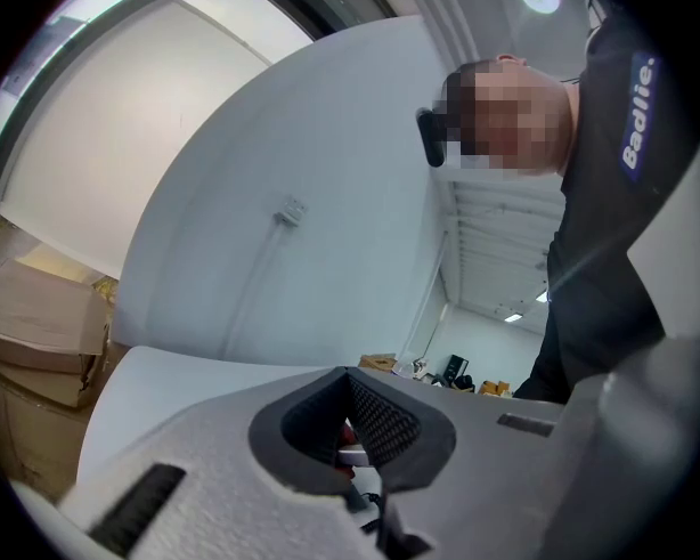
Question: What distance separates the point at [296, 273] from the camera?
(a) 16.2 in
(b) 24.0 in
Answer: (b)

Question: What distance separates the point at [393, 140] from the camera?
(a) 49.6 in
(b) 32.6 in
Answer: (b)

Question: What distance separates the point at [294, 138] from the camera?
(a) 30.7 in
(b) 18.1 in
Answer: (b)

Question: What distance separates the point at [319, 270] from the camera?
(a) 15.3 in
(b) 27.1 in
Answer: (b)

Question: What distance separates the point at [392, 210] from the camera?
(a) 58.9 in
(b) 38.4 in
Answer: (b)

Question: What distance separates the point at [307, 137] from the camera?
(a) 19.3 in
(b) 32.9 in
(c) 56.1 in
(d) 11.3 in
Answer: (a)

